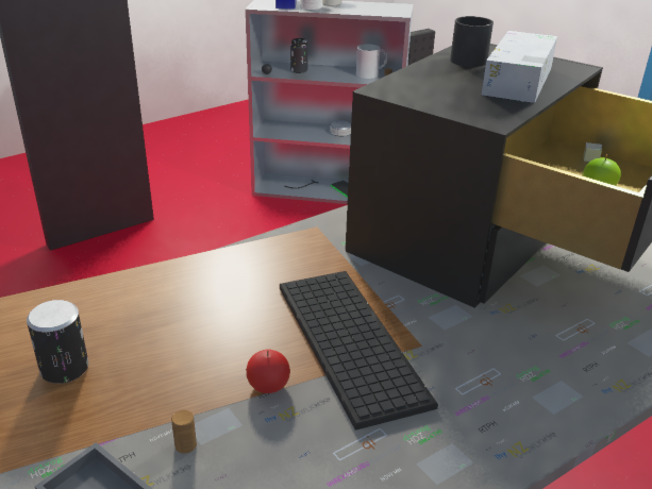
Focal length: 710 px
Which is farther out, the spot at pixel (162, 294) or the can near (57, 341)?
spot at pixel (162, 294)

Which is farther out, the mug near (471, 40) or the spot at pixel (74, 316)?
mug near (471, 40)

Which is farther out, the box near (519, 66) or the spot at pixel (49, 190)?
spot at pixel (49, 190)

Which is farther out, the spot at pixel (435, 246) or the spot at pixel (101, 190)?
spot at pixel (101, 190)

Which is farther out, the spot at pixel (546, 116) or the spot at pixel (39, 47)?
spot at pixel (39, 47)

dist the spot at pixel (101, 190) to the can near (57, 341), in m? Digits only.
1.62

